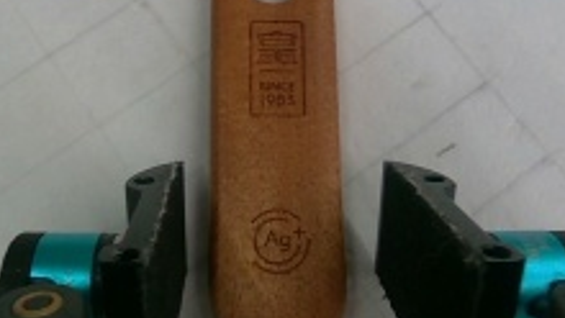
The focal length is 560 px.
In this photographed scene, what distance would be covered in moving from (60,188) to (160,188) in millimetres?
37

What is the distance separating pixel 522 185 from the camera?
0.382 ft

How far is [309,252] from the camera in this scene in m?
0.10

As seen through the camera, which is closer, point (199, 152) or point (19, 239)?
point (19, 239)

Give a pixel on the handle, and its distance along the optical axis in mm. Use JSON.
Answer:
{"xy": [278, 73], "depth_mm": 108}

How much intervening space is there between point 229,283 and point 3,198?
4.9cm

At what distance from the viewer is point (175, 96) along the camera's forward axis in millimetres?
115

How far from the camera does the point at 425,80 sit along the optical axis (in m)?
0.12

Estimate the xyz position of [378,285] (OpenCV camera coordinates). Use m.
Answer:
(0.018, 0.025, 0.108)

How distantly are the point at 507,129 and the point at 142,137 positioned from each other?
0.07m

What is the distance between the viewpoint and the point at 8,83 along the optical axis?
11.2 centimetres

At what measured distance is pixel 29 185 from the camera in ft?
0.35

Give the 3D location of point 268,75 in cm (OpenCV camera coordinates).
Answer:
(-0.3, -1.6, 10.8)

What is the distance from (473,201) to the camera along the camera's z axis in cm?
11.5

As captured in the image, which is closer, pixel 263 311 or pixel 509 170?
pixel 263 311

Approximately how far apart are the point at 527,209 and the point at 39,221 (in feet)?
0.32

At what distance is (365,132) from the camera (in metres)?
0.12

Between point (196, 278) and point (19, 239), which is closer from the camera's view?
point (19, 239)
